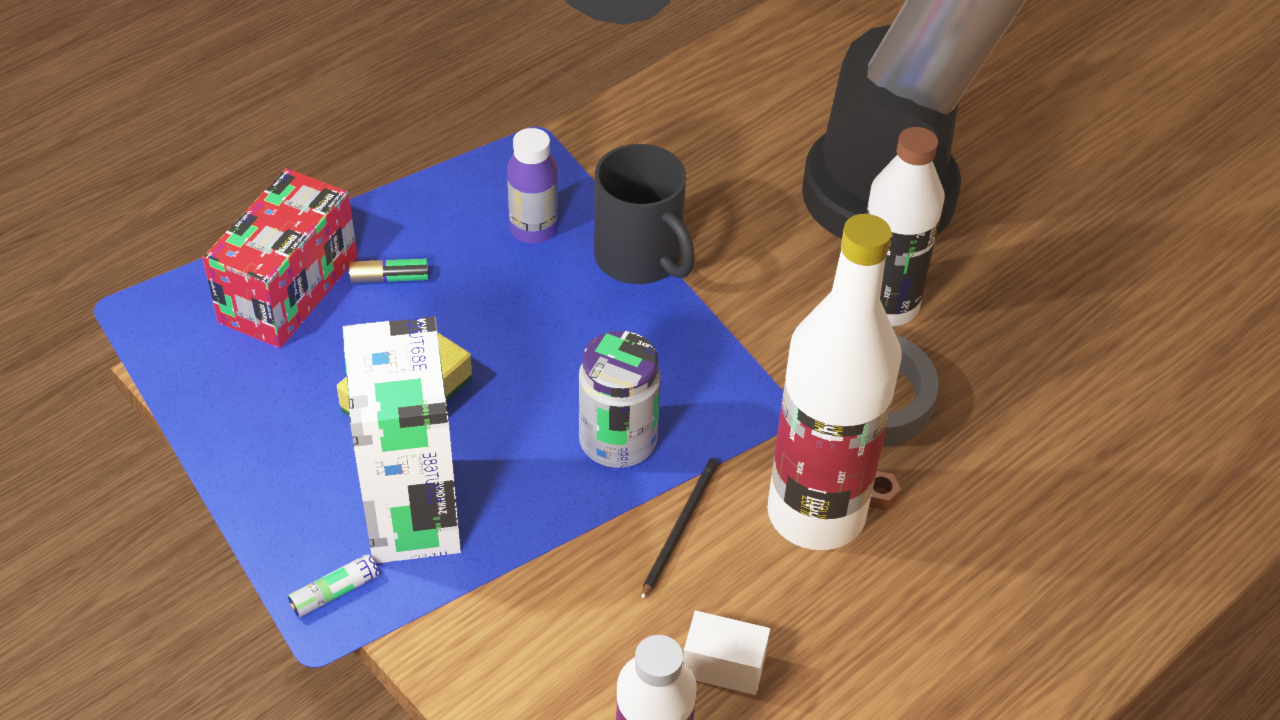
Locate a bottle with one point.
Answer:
[837,400]

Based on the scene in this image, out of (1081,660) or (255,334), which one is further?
(255,334)

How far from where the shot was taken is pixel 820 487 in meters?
1.222

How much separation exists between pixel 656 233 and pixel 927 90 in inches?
9.81

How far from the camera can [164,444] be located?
2.220 m

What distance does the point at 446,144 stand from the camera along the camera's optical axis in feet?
8.570

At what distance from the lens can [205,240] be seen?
8.084ft

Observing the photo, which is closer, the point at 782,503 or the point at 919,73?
the point at 782,503

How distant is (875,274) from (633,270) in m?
0.384

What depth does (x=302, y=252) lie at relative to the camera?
4.493 ft

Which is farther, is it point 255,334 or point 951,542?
point 255,334

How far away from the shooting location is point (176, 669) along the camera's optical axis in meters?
2.004

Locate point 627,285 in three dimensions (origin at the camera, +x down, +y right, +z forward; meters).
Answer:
(-0.064, -0.011, 1.451)

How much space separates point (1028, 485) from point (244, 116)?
1673 mm

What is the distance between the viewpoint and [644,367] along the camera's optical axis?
1259 mm

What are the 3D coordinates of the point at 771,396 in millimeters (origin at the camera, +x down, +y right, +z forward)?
(30, 106, 1376)

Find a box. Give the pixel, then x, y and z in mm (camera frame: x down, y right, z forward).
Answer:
(281,257), at (-81, -285, 1352)

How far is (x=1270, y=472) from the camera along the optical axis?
1340 millimetres

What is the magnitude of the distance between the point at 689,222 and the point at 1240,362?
48.1 centimetres
